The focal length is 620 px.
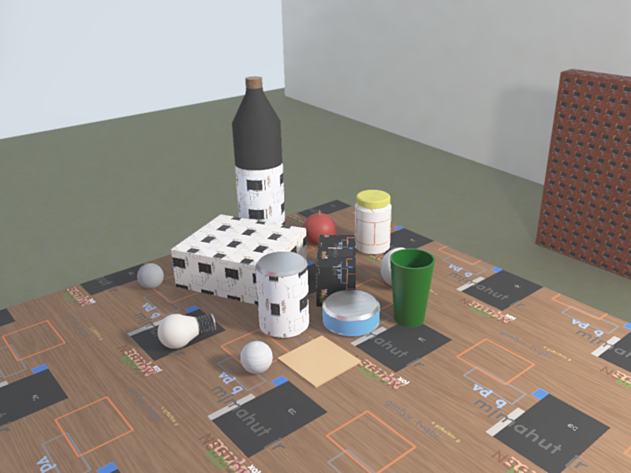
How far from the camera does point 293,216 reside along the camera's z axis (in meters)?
1.309

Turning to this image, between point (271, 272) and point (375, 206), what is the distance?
30.7 centimetres

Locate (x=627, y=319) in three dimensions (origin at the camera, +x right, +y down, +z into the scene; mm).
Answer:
(1202, 321, 2380)

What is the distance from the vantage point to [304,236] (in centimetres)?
108.0

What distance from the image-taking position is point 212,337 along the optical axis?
907 mm

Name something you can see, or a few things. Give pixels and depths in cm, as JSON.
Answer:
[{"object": "box", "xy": [334, 266], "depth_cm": 94.9}, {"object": "bulb", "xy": [183, 329], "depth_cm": 86.2}, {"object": "tile", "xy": [319, 361], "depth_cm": 84.6}, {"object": "bottle", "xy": [258, 156], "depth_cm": 109.7}]

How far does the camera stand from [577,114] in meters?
2.630

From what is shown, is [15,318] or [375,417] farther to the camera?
[15,318]

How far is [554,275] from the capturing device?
8.874ft

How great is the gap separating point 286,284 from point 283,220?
1.116ft

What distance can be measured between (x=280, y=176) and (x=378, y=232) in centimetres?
20.9

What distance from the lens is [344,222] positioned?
4.182ft

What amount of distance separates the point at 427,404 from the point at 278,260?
11.27 inches

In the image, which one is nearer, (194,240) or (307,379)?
(307,379)

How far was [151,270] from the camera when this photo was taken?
1.019 m

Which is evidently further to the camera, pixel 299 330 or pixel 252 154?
pixel 252 154

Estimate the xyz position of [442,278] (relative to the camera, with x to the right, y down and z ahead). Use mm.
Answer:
(216, 72, 1054)

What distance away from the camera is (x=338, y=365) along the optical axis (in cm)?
83.7
